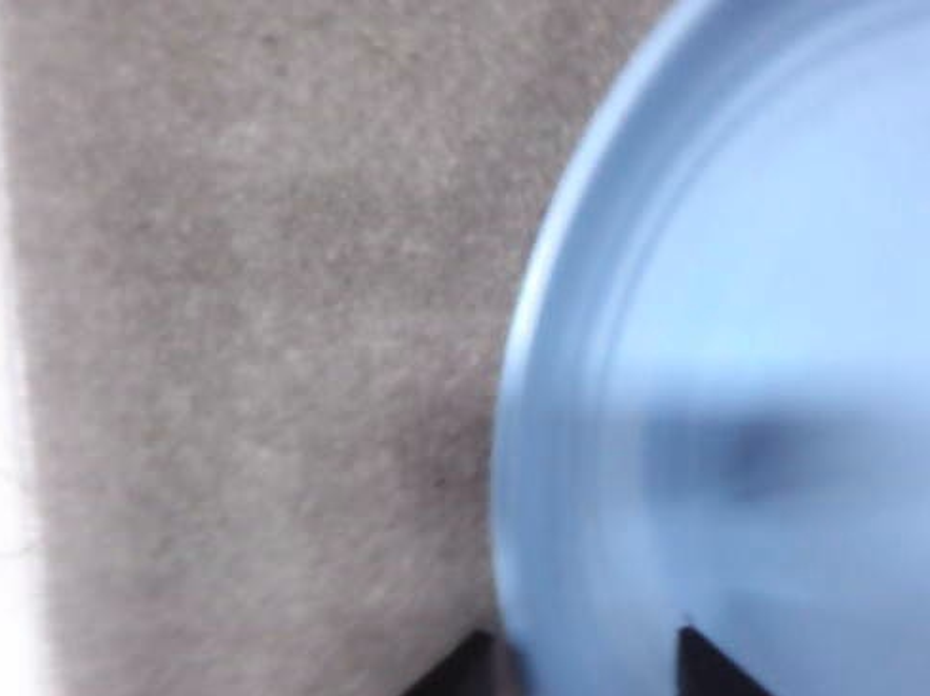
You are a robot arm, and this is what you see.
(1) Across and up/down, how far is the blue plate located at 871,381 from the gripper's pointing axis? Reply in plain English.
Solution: To center the blue plate located at 871,381 on the tool axis, the gripper moves 5.0cm right and 3.0cm up.
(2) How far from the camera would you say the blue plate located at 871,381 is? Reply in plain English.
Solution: In this image, the depth of the blue plate located at 871,381 is roughly 15.0cm.
